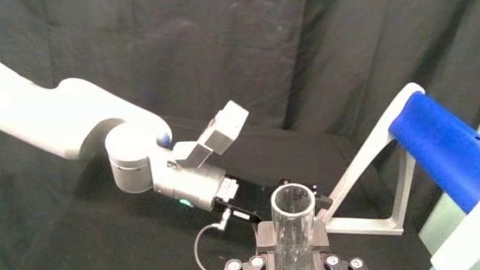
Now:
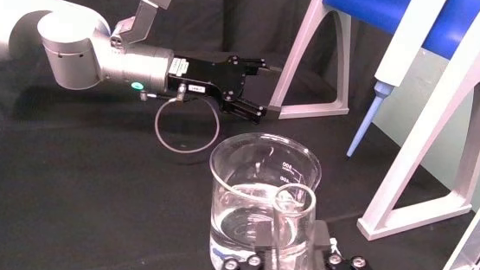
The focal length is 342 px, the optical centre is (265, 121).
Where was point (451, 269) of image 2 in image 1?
out of view
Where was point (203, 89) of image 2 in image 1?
[248, 217]
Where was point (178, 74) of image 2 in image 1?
[225, 199]
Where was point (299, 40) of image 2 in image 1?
[358, 161]
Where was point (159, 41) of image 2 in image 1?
hidden
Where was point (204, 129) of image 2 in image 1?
[246, 236]
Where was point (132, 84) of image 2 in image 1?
[181, 200]
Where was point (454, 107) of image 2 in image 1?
out of view
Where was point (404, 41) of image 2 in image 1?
[470, 237]
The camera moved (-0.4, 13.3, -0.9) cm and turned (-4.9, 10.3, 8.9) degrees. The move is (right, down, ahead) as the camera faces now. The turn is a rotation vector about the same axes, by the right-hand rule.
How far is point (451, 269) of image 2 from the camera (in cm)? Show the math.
Match in image 1: out of view, so can't triangulate
Depth by eye ~ 34.5 cm
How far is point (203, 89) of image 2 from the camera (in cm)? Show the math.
Match in image 1: (248, 217)
Lens distortion: small
Without the rotation = (248, 217) rotated by (4.9, -10.3, -8.9) degrees = (199, 194)
Parallax in y = 194 - 89 = 105 px
Pixels from centre = 194 - 121 = 73 px
Depth = (focal length * move down - pixels from centre * move ahead) / parallax = (342 * 13.3 - 73 * (-0.9)) / 105 = (4548.6 - (-65.7)) / 105 = 4614.3 / 105 = 43.9 cm
